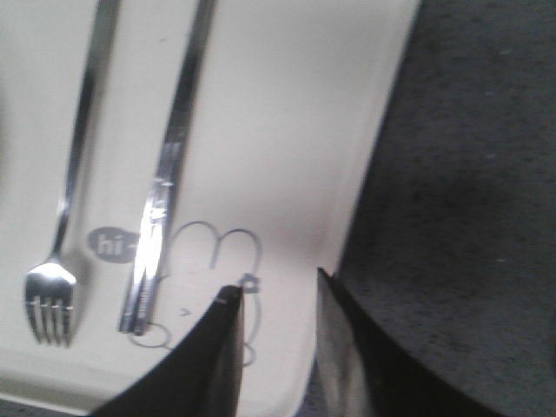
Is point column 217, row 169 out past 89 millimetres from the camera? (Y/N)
Y
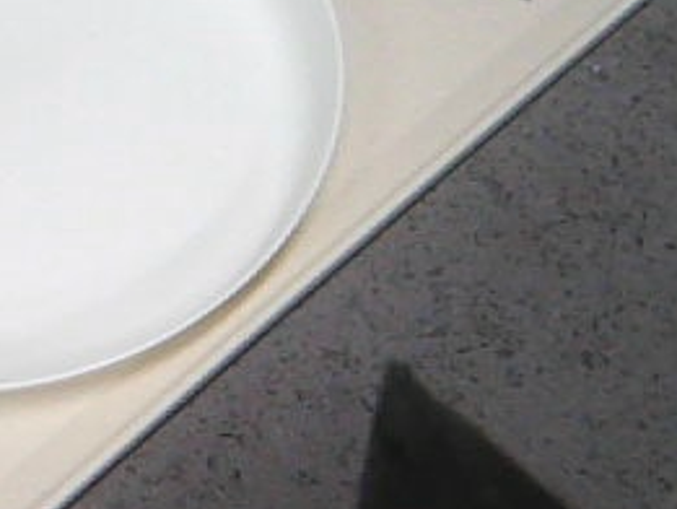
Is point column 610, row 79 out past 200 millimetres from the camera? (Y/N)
Y
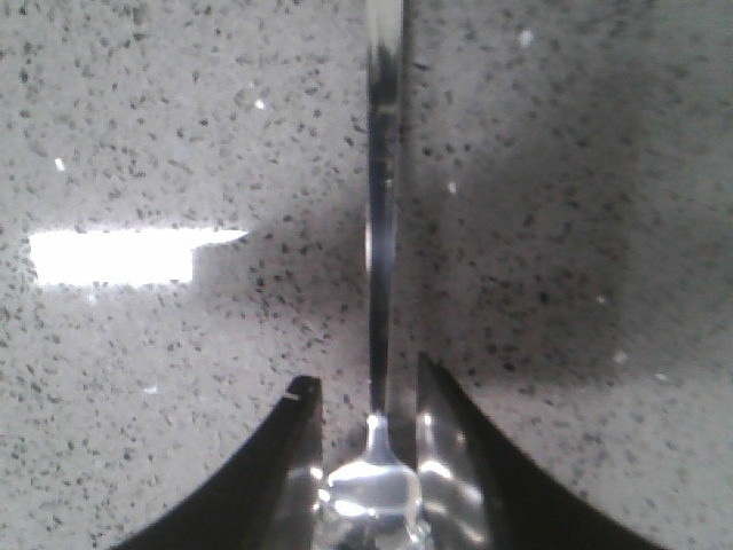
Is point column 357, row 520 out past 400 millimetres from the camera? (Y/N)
N
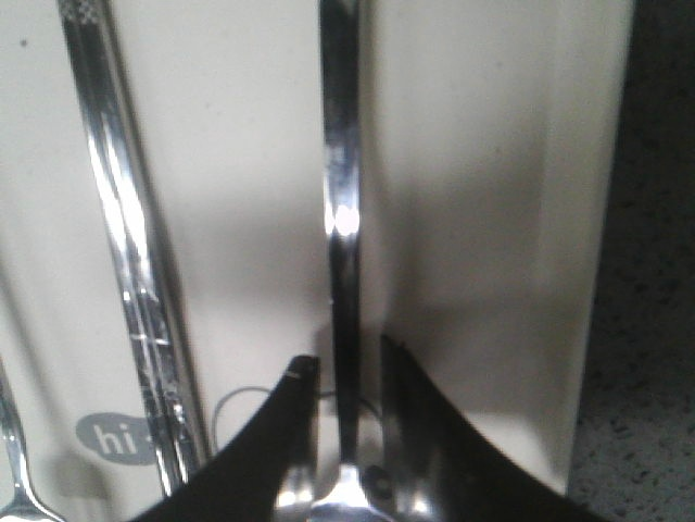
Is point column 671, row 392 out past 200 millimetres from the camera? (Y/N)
N
